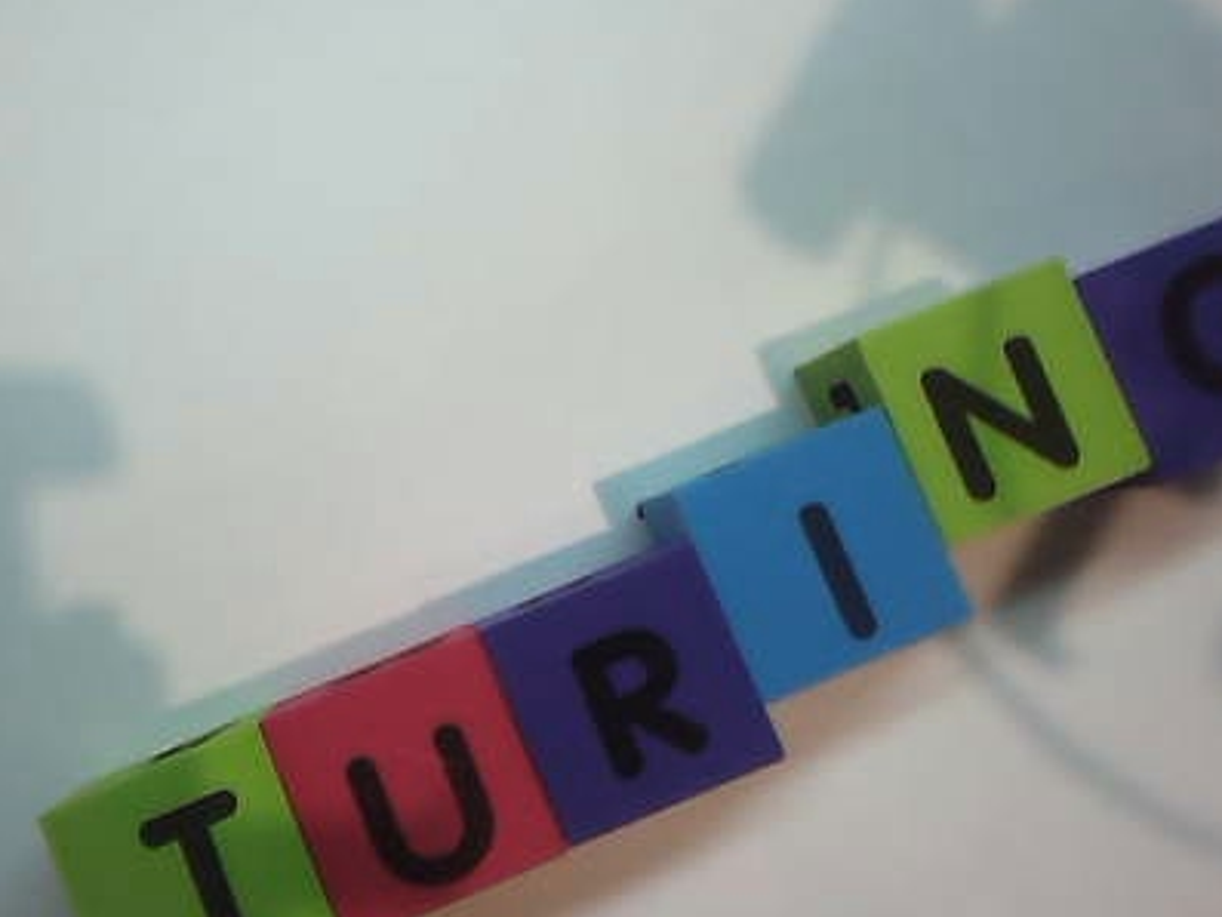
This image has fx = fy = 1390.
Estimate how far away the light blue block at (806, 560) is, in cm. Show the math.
Actual span ≈ 4.9 cm
Opposite edges: (761, 454), (852, 666)
Apparent span = √((852 − 761)² + (666 − 454)²) = 231 px
Distance = focal length × actual span ÷ apparent span = 1390 × 4.9 ÷ 231 = 29.5 cm
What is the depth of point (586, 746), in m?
0.30
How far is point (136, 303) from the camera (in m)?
0.36
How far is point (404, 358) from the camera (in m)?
0.36
